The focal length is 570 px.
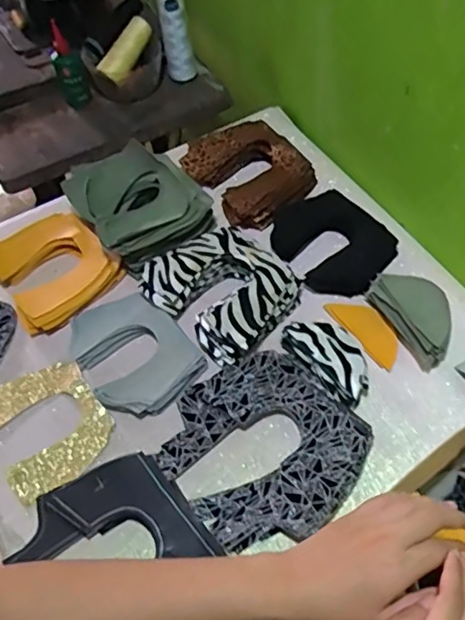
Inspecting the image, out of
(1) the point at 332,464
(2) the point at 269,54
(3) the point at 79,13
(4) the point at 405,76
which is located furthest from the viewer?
(3) the point at 79,13

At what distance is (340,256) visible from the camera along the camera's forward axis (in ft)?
2.352

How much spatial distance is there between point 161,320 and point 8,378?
0.188m

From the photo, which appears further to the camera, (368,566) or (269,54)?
(269,54)

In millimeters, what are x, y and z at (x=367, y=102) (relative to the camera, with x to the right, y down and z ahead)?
(170, -252, 734)

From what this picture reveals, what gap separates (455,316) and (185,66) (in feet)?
1.972

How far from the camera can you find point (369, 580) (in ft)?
1.126

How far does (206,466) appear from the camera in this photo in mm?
584

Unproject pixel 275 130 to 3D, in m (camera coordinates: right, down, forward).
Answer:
(0.065, -0.252, 0.858)

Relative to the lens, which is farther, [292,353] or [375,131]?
[375,131]

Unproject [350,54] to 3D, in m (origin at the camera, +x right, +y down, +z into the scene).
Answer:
(0.147, -0.308, 0.736)

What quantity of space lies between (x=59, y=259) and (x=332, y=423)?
431 millimetres

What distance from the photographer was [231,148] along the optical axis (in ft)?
2.736

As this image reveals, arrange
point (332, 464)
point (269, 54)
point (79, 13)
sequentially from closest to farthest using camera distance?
point (332, 464)
point (269, 54)
point (79, 13)

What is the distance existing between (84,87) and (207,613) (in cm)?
83.6

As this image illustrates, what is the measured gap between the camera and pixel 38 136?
0.952 metres

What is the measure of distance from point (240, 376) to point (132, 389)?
11.9 cm

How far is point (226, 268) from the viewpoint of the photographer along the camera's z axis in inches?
28.49

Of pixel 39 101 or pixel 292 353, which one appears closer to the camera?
pixel 292 353

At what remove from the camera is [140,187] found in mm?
781

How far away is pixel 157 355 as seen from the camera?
0.663 m

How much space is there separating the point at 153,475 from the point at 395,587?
0.982 feet

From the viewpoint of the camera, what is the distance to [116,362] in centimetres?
68.3
